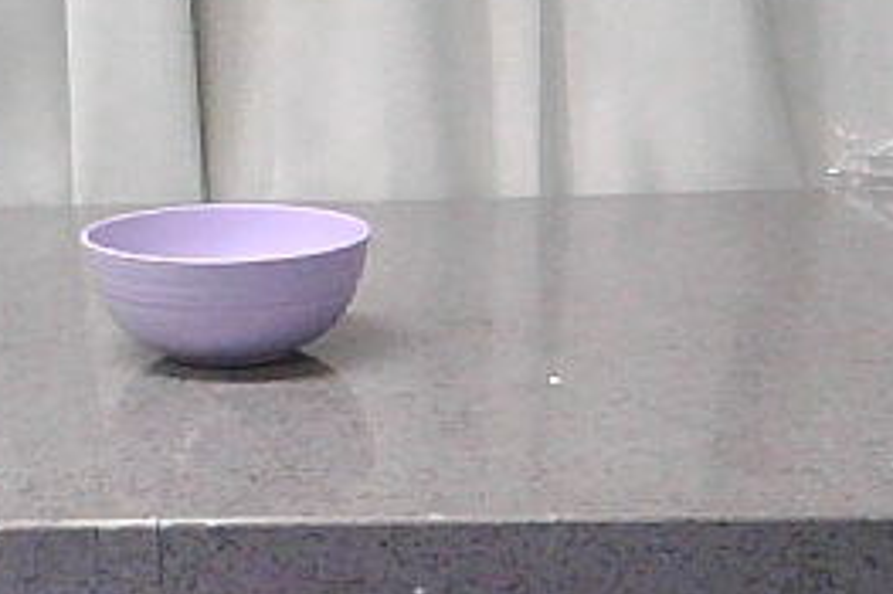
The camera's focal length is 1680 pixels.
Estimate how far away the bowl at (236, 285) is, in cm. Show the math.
Actual span ≈ 11.5 cm
Edges: (96, 285), (354, 285)
Apparent span = 354 − 96 = 258 px
Distance = focal length × actual span / apparent span = 1680 × 11.5 / 258 = 74.9 cm
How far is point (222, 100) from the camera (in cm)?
118.5
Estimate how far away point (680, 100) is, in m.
1.16
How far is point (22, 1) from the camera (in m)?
1.17
